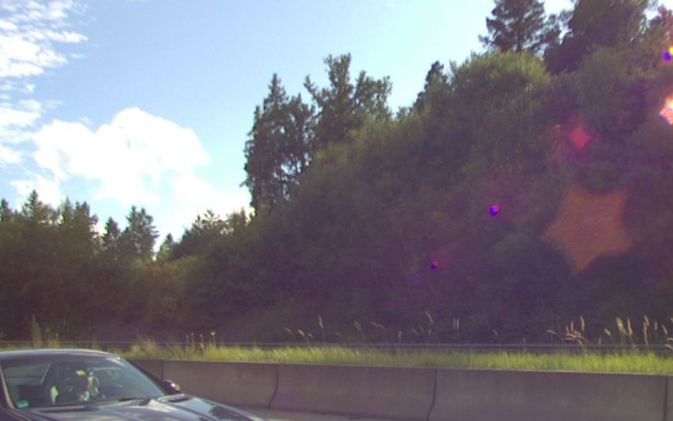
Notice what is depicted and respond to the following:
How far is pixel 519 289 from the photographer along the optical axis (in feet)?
120

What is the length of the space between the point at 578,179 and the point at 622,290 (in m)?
4.86

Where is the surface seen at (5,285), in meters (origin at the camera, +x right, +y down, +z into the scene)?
(-27.62, 6.11, 67.19)

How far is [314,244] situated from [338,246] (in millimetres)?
3729

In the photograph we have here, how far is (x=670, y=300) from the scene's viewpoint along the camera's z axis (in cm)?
3091

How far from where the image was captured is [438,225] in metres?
36.1

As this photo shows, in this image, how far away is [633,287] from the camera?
1276 inches

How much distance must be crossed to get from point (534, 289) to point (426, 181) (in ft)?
28.9

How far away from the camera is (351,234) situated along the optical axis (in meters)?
40.6

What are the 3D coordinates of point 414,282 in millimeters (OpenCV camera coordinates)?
(3730, 3366, 37838)

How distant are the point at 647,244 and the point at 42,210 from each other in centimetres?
5442

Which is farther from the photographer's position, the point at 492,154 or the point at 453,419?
the point at 492,154

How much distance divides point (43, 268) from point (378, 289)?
1588 inches

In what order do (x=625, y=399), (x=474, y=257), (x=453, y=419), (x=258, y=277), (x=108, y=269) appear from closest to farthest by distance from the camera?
(x=625, y=399)
(x=453, y=419)
(x=474, y=257)
(x=258, y=277)
(x=108, y=269)

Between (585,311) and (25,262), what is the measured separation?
46.8 metres

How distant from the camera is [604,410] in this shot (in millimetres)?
9981

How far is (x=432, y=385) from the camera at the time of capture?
468 inches

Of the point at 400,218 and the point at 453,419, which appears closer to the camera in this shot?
the point at 453,419

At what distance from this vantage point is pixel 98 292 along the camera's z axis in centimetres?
6375

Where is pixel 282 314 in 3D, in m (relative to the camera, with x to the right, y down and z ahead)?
(-3.36, 6.32, 49.63)

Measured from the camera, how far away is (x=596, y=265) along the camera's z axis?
115ft

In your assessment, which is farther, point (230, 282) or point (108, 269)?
point (108, 269)

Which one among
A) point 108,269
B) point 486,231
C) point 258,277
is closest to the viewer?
point 486,231
